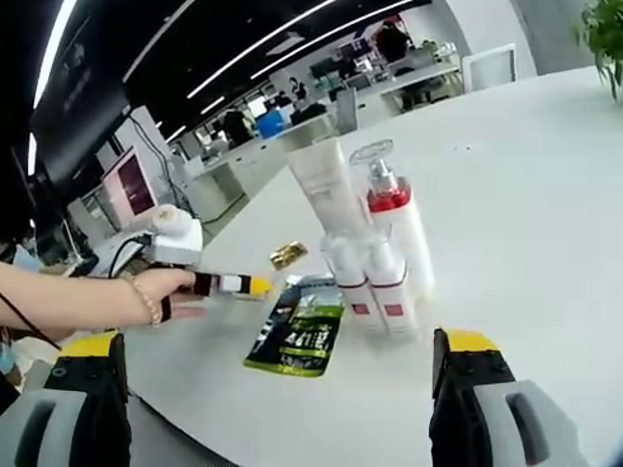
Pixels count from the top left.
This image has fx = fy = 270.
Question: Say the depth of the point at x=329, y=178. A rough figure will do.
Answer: ~24 cm

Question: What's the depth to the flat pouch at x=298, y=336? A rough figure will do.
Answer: ~30 cm

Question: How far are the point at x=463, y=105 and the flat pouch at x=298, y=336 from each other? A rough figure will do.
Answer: ~89 cm

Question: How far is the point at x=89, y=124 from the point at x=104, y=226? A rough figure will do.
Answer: ~516 cm

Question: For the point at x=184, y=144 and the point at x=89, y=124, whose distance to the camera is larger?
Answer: the point at x=184, y=144

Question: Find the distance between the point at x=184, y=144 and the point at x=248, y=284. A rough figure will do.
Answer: ~544 cm

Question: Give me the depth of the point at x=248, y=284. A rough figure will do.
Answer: ~37 cm

